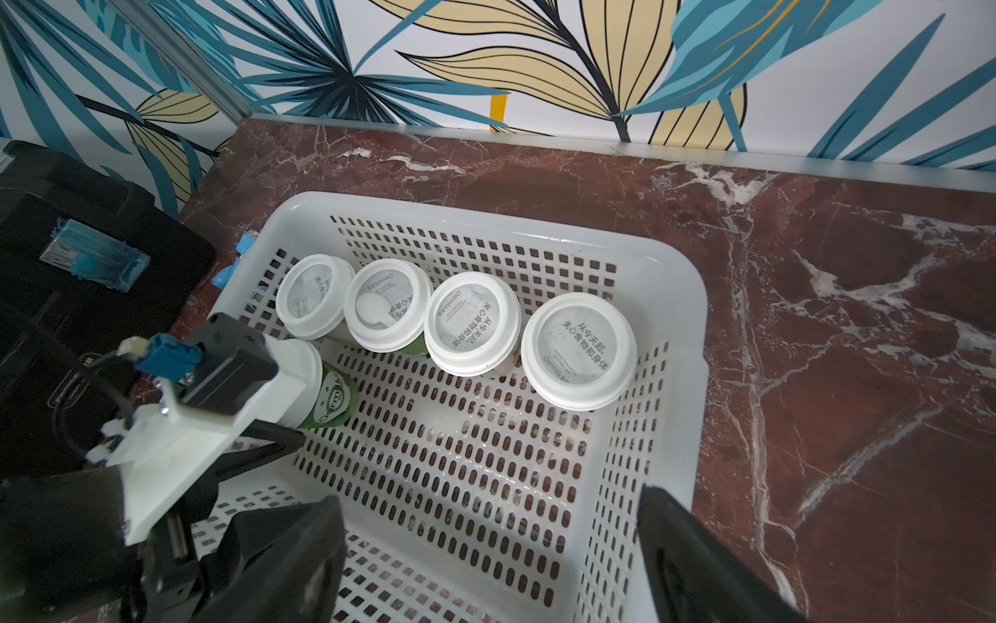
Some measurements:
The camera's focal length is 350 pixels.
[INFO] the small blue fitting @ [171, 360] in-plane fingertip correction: 134 mm left, 4 mm up
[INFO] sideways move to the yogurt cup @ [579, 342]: 56 mm right
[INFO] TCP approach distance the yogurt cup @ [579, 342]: 128 mm
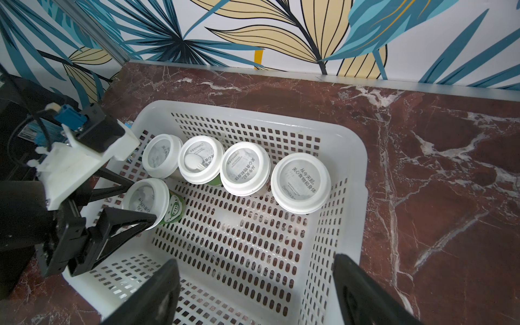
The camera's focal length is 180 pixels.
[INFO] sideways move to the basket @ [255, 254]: 2 mm left
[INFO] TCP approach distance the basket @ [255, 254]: 126 mm
